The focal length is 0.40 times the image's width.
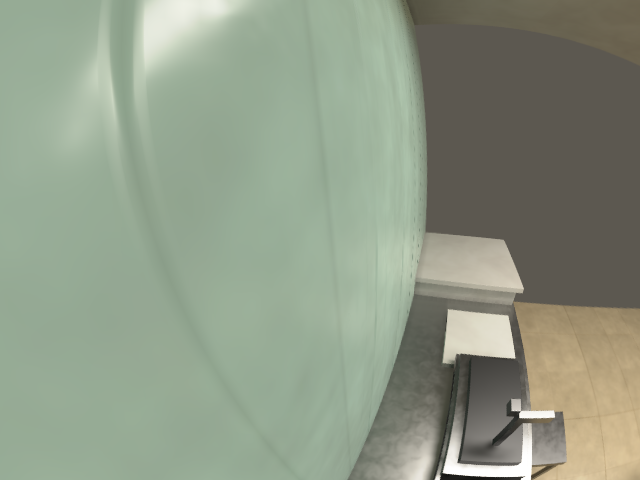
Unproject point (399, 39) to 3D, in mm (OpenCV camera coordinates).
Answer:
(312, -786, 739)

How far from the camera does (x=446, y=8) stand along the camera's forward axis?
4.011 ft

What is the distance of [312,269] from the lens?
258 millimetres

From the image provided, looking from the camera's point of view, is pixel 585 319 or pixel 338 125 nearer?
pixel 338 125

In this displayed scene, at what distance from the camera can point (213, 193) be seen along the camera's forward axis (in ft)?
0.447

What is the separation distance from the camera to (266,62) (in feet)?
0.514

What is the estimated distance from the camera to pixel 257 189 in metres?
0.171

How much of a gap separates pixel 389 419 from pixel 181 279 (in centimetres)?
124.1

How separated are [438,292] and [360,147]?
5.475 ft

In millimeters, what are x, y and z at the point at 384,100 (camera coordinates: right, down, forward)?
(146, -315, 499)

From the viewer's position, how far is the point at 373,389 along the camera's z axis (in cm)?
74.6

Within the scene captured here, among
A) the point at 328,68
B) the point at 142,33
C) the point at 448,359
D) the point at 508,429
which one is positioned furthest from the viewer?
the point at 448,359

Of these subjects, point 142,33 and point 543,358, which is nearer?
point 142,33

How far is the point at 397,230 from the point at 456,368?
34.82 inches

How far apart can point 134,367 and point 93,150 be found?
0.338ft

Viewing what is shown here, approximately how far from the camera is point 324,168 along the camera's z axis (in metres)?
0.262

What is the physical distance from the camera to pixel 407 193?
0.902 meters

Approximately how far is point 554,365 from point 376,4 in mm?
3268

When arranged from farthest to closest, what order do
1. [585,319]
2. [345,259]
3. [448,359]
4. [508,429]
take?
[585,319]
[448,359]
[508,429]
[345,259]

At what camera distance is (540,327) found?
213.9 centimetres

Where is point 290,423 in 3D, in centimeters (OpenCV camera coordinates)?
(-3.5, 21.6, 24.2)

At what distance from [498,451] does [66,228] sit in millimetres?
1215

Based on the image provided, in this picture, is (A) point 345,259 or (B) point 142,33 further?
(A) point 345,259
